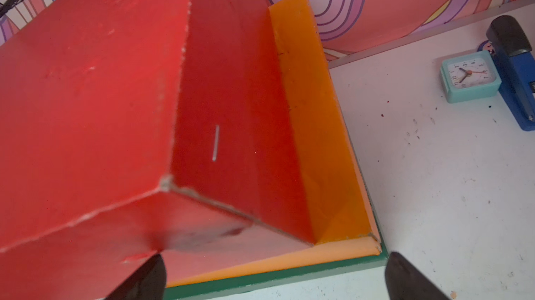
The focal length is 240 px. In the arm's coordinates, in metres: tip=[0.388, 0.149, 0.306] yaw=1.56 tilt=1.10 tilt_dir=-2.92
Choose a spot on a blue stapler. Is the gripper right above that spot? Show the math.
Blue stapler: pixel (524, 90)
Spot straight below the gripper: (369, 291)
Offset right in the image ≈ 0.243 m
Offset up in the image ≈ 0.209 m
Image right, in the arm's axes = (cos(yaw), sin(yaw)) = (cos(1.56), sin(1.56)) = (0.011, 1.000)
Image up, in the arm's axes = (-sin(yaw), cos(yaw)) = (-1.000, 0.011)
Move = offset right × image right + offset up × image up = 0.243 × (0.011, 1.000) + 0.209 × (-1.000, 0.011) = (-0.206, 0.245) m
Target = tip + move = (0.388, 0.149) + (-0.206, 0.245) = (0.182, 0.394) m
Distance to move = √((-0.206)² + 0.245²) = 0.320 m
Lined up (within 0.02 m)? 0.320 ≥ 0.02, so no
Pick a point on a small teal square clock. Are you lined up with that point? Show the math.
Small teal square clock: pixel (469, 75)
Spot straight below the gripper: (369, 291)
Offset right in the image ≈ 0.203 m
Offset up in the image ≈ 0.260 m
Image right, in the arm's axes = (cos(yaw), sin(yaw)) = (cos(1.56), sin(1.56)) = (0.011, 1.000)
Image up, in the arm's axes = (-sin(yaw), cos(yaw)) = (-1.000, 0.011)
Move = offset right × image right + offset up × image up = 0.203 × (0.011, 1.000) + 0.260 × (-1.000, 0.011) = (-0.258, 0.206) m
Target = tip + move = (0.388, 0.149) + (-0.258, 0.206) = (0.130, 0.355) m
Distance to move = √((-0.258)² + 0.206²) = 0.330 m
Lined up (within 0.02 m)? 0.330 ≥ 0.02, so no
